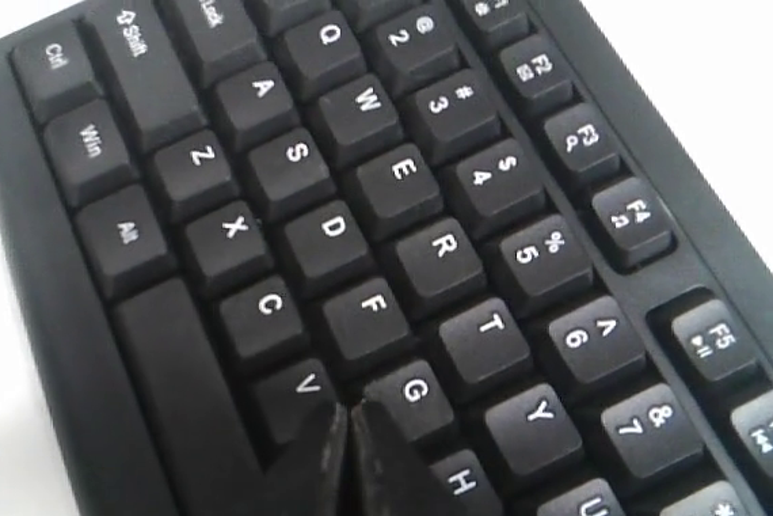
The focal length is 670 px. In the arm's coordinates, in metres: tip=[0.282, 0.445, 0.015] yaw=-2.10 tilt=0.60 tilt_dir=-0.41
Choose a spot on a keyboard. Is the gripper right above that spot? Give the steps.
Keyboard: pixel (275, 209)
Going straight down, the gripper lands at: (349, 486)
Error right in the picture ≈ -0.017 m
Error up in the picture ≈ 0.056 m
Picture right, in the arm's axes = (cos(yaw), sin(yaw)) = (cos(-2.10), sin(-2.10)) = (-0.505, -0.863)
Picture up, in the arm's axes = (-sin(yaw), cos(yaw)) = (0.863, -0.505)
Move = error right × picture right + error up × picture up = -0.017 × (-0.505, -0.863) + 0.056 × (0.863, -0.505) = (0.057, -0.014) m
Goal = tip + move = (0.282, 0.445) + (0.057, -0.014) = (0.339, 0.431) m
Length of the move = √(0.057² + (-0.014)²) = 0.059 m
Lined up (within 0.02 m)? 0.059 ≥ 0.02, so no
